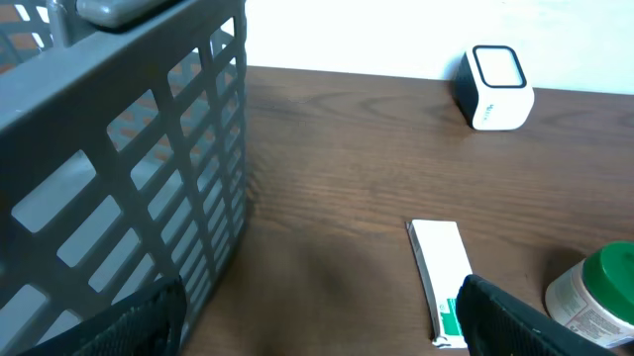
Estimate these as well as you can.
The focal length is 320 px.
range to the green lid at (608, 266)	25.6 centimetres
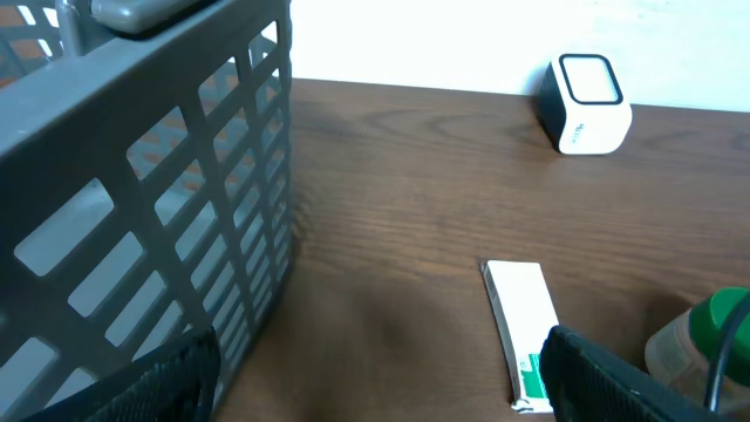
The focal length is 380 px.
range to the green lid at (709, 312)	26.0 centimetres
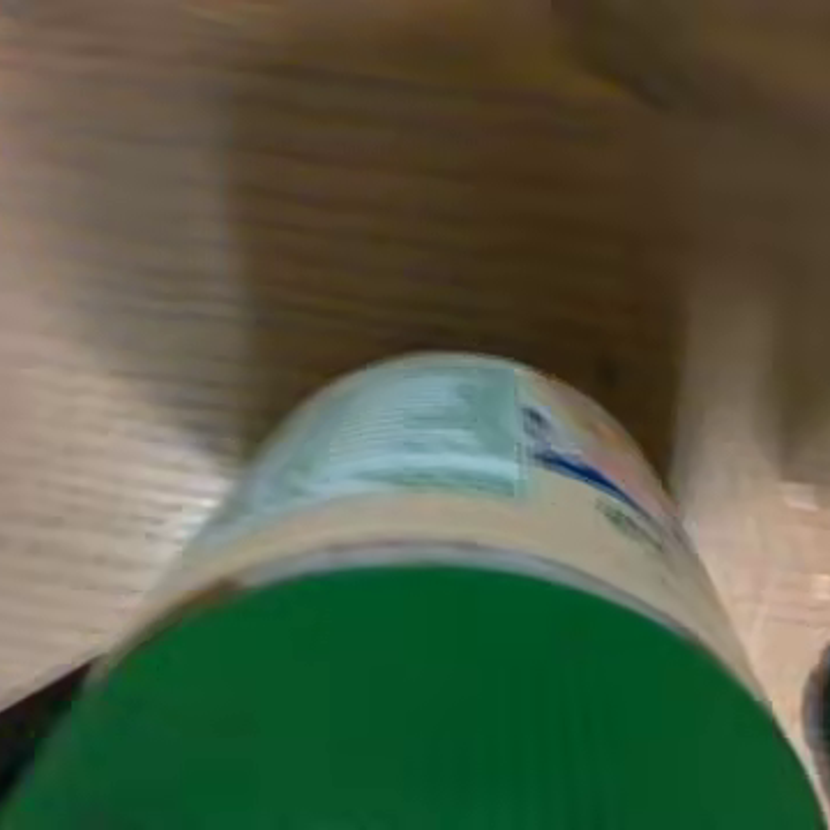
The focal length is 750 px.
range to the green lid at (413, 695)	5.0 centimetres
